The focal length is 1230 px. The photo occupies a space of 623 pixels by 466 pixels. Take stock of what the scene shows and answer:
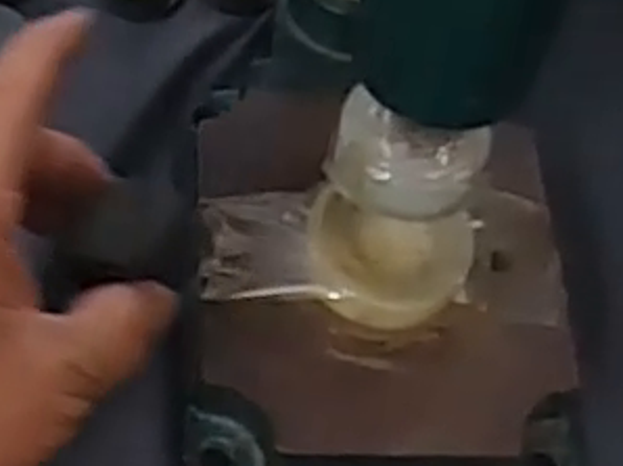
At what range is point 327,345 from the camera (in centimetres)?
35.5

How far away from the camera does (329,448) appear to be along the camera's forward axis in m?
0.34

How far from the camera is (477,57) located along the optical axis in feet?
0.90

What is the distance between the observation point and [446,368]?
0.36 metres

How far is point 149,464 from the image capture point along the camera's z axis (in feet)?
1.15

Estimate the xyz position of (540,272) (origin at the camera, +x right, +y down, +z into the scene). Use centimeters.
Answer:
(6.9, 1.2, 38.1)

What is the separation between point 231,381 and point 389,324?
5.0 cm

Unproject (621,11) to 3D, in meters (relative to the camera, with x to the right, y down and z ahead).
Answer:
(0.114, -0.082, 0.469)

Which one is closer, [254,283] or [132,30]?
[254,283]

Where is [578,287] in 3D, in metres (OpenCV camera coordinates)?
(0.087, 0.018, 0.412)

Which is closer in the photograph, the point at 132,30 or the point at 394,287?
the point at 394,287

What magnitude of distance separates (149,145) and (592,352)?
0.524 feet

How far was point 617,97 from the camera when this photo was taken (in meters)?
0.45

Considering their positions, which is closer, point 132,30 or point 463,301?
point 463,301

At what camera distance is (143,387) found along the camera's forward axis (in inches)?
14.22

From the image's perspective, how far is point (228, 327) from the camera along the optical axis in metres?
0.36

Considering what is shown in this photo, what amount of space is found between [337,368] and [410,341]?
25 mm

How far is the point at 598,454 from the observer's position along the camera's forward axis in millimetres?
378

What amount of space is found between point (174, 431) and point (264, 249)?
0.197 ft

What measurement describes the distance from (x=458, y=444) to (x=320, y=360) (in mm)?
45

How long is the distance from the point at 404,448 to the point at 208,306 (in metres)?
0.07
